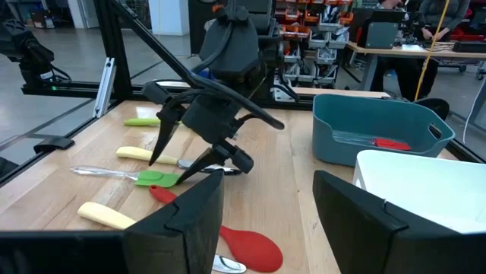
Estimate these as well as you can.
If a tape measure were stretched from the green spoon at [146, 178] to the red spoon at [255, 251], which way would it unroll in the image, left or right? Answer: Right.
If things can only be pushed rightward in the camera's view, which of the red spoon at [255, 251] or the green spoon at [146, 178] should be pushed to widen the gap between them? Answer: The red spoon.
Reading the photo row by row from the top, which of the red spoon at [255, 251] or the green spoon at [146, 178] would you reach first? Answer: The green spoon.
